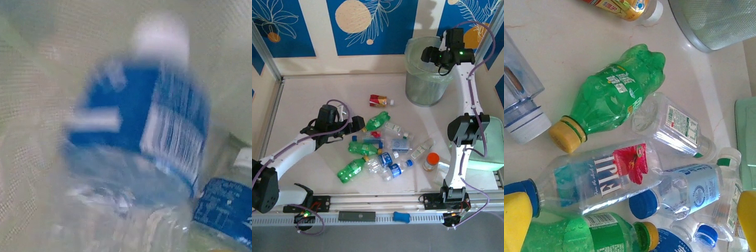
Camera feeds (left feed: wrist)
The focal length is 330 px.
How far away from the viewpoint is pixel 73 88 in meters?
0.27

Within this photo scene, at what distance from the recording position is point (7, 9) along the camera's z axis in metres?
0.19

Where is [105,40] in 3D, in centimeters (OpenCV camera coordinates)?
(-1.5, -6.2, 24.4)

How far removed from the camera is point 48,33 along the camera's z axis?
0.712ft

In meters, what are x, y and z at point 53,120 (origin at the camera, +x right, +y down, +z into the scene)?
(-0.060, -0.004, 0.265)

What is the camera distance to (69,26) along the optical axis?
0.22m

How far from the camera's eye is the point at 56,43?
0.23m

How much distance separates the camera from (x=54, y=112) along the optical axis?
0.26 m

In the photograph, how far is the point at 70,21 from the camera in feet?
0.72

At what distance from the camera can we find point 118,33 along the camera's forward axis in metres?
0.24

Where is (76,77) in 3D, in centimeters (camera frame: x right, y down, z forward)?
(-3.9, -3.8, 25.8)

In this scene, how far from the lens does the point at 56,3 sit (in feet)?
0.67

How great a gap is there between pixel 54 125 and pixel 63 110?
0.01 meters
